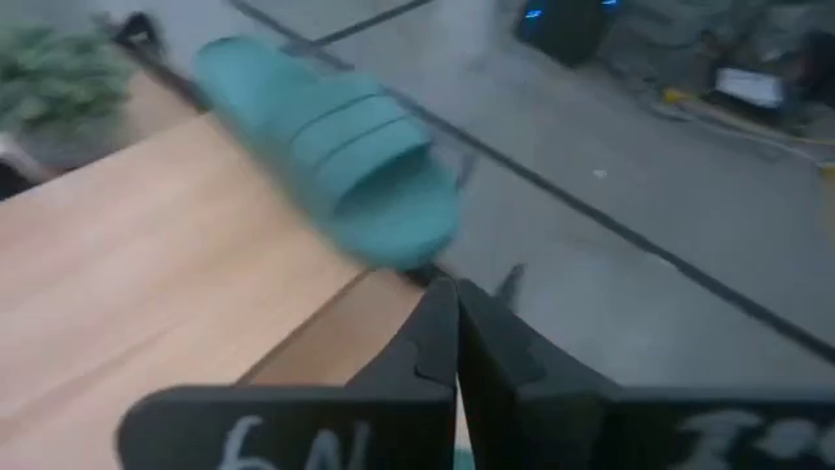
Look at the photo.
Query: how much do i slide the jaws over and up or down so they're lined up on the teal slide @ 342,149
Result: Left 56 mm / up 12 mm
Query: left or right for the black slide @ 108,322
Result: I can't answer that: there isn't a black slide in the photo.
